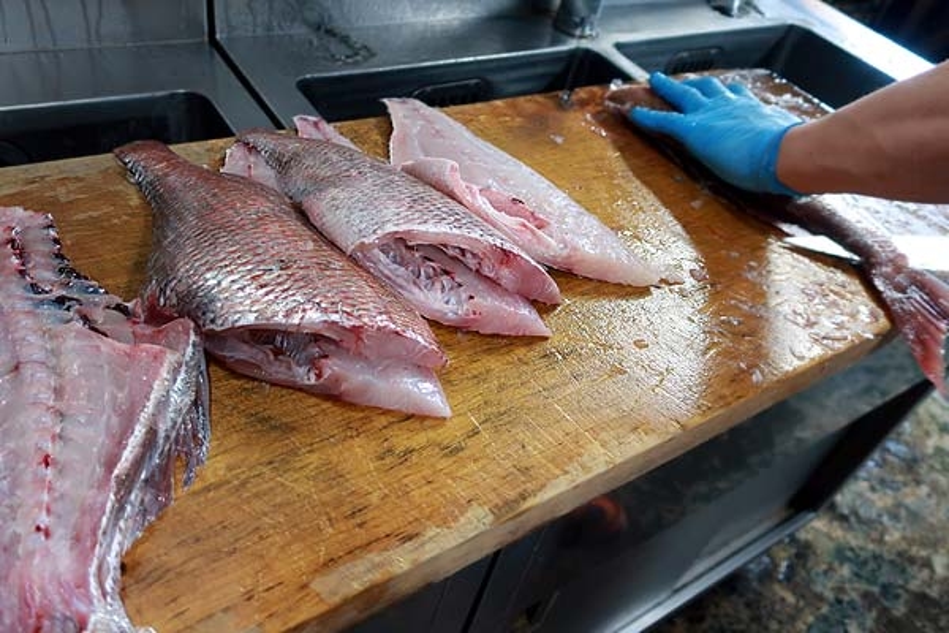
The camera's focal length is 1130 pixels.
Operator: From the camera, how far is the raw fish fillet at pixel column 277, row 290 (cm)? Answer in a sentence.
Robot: In camera coordinates, the raw fish fillet at pixel column 277, row 290 has a depth of 84.4 cm.
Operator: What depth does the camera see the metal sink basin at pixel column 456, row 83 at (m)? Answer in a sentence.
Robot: The range from the camera to the metal sink basin at pixel column 456, row 83 is 1.305 m.
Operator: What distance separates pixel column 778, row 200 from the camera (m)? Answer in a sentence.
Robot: Seen from the camera, pixel column 778, row 200 lies at a depth of 1.159 m.
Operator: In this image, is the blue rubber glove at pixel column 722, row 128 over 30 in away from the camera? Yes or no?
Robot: Yes
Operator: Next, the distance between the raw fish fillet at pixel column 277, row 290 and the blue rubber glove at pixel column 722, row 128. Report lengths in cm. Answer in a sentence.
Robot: Measured point to point, the raw fish fillet at pixel column 277, row 290 and the blue rubber glove at pixel column 722, row 128 are 55.3 cm apart.
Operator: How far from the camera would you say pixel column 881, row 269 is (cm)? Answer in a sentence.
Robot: Pixel column 881, row 269 sits 108.7 cm from the camera.
